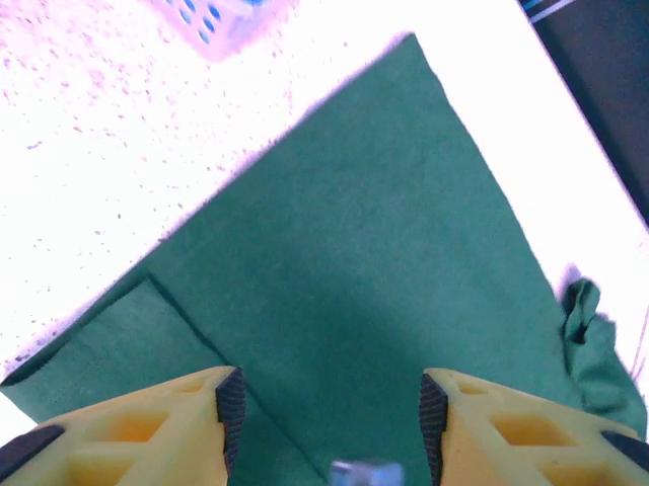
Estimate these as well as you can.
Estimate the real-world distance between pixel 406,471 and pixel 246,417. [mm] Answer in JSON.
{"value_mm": 162}
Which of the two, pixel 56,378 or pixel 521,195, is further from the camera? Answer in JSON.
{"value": "pixel 521,195"}
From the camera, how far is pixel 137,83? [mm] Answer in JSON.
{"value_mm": 251}
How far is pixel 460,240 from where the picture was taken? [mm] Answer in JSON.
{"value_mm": 392}
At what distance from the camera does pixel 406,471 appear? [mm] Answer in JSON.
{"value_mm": 342}
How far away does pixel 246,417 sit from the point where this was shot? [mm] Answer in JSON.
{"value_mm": 275}
